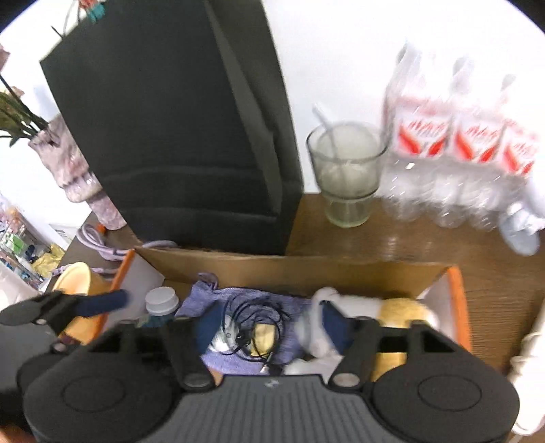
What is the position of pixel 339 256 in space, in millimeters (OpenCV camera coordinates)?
(77, 12, 287)

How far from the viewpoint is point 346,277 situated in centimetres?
21.4

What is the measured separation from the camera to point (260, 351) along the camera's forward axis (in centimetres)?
22.5

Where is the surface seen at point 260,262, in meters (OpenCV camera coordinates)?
(-0.011, 0.015, 0.227)

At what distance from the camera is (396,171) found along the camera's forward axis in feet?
0.80

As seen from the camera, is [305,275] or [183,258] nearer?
[305,275]

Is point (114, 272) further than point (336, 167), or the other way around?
point (114, 272)

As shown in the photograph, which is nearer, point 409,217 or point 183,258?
point 183,258

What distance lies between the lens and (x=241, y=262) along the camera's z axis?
0.23m

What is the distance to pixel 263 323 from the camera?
0.783ft

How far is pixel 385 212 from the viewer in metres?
0.31

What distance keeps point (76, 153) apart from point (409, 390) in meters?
0.42

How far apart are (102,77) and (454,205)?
0.44m

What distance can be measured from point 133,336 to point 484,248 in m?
0.36

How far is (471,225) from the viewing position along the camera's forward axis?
0.871 feet

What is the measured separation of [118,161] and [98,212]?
0.18 m

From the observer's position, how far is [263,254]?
312 mm

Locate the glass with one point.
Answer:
[346,177]
